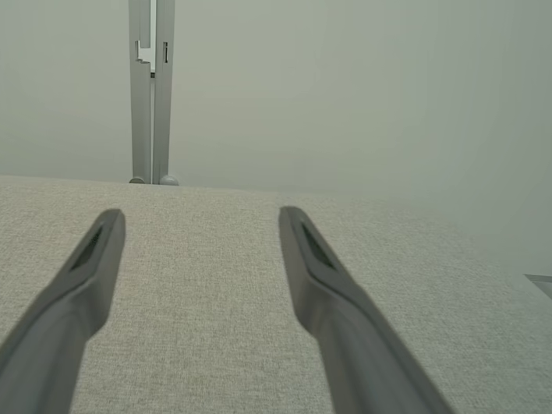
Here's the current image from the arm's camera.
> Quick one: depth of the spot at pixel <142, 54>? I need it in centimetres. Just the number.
65.0
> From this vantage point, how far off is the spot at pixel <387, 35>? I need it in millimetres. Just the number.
707
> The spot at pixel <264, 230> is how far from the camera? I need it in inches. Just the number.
16.1
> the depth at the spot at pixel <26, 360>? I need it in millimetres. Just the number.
59
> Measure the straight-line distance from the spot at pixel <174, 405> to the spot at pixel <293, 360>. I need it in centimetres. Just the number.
8.5
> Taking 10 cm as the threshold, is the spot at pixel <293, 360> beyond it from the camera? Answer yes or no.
Yes.
